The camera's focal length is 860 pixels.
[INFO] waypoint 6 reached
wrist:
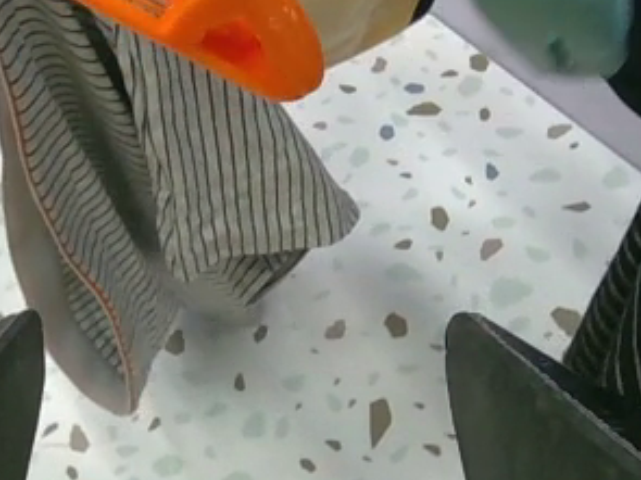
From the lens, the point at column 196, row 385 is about 55.3 cm away.
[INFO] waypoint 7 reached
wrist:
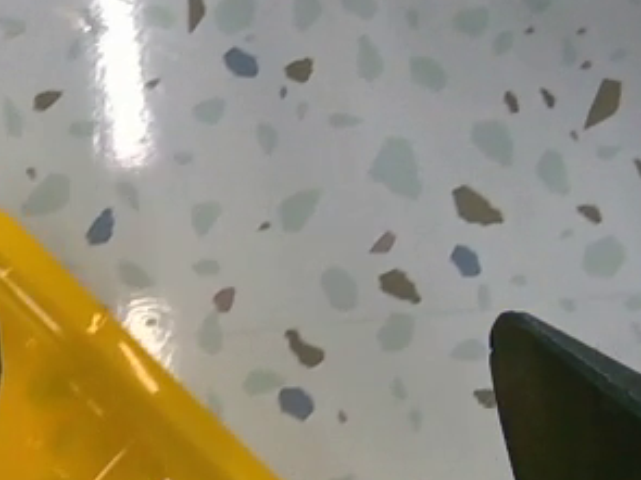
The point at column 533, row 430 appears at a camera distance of 13.1 cm.
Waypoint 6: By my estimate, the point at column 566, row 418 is 9.8 cm from the camera.
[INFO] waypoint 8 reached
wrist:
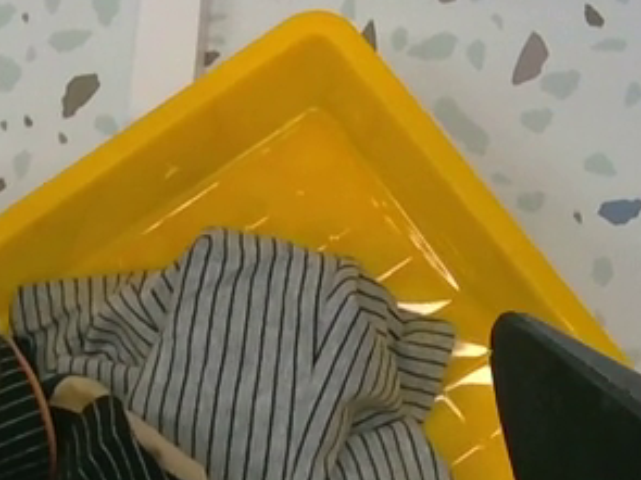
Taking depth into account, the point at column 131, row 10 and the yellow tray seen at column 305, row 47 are 11.6 cm apart.
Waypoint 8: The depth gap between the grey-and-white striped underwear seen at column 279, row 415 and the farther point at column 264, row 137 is 8.8 cm.
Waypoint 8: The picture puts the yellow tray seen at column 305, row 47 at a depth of 33.7 cm.
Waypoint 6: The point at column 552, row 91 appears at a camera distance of 65.8 cm.
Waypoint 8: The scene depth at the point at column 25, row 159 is 38.9 cm.
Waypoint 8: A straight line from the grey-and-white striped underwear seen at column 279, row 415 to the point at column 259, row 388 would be 1.2 cm long.
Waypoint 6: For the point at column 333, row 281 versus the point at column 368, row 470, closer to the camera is the point at column 368, row 470.
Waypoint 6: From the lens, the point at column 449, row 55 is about 70.9 cm away.
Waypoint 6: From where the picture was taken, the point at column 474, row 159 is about 63.9 cm away.
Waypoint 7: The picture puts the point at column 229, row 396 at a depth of 34.2 cm.
